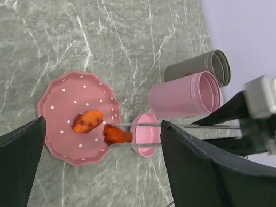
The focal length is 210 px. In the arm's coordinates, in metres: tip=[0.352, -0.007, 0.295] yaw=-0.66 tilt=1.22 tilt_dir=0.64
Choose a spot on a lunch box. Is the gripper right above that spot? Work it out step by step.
Lunch box: at (184, 95)
Where the gripper would land: (16, 140)
Error right in the image ≈ 0.343 m
Error up in the image ≈ 0.117 m
Image right, in the arm's axes = (cos(yaw), sin(yaw)) = (cos(-0.66), sin(-0.66)) = (0.790, -0.613)
Image up, in the arm's axes = (-sin(yaw), cos(yaw)) = (0.613, 0.790)
Move = error right × image right + error up × image up = 0.343 × (0.790, -0.613) + 0.117 × (0.613, 0.790) = (0.343, -0.118) m
Target = tip + move = (0.352, -0.007) + (0.343, -0.118) = (0.695, -0.125) m
Length of the move = √(0.343² + (-0.118)²) = 0.363 m
Lined up (within 0.02 m)? 0.363 ≥ 0.02, so no
